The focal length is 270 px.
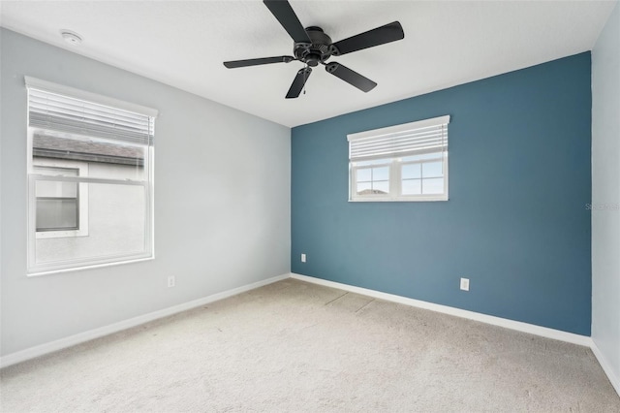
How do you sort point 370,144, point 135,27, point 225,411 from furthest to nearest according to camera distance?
point 370,144 > point 135,27 > point 225,411

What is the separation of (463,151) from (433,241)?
104 cm

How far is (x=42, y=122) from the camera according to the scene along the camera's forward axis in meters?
2.20

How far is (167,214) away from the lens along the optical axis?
116 inches

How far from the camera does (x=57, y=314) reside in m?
2.23

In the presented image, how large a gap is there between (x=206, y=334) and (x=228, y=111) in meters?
2.66

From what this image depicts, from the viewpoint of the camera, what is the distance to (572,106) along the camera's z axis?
2359 millimetres

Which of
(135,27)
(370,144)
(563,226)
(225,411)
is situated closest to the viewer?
(225,411)

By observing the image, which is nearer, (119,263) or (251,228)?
(119,263)

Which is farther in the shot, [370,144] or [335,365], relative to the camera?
[370,144]

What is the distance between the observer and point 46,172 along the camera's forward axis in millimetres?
2258

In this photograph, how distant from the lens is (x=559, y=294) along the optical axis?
2406 mm

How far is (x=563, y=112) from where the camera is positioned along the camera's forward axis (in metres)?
2.39

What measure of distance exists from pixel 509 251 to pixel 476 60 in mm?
1835

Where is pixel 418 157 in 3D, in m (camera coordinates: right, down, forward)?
(1.29, -0.59, 3.22)

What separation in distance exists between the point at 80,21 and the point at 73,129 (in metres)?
0.89

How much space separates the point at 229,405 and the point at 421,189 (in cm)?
279

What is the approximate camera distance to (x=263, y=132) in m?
4.03

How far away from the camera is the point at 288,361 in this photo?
6.82 ft

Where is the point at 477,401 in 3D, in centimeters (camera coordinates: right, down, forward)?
(103, 120, 166)

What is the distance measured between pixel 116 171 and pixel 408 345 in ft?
10.4

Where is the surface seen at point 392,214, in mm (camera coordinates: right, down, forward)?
(1048, 104, 3400)

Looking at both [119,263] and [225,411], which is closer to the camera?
[225,411]
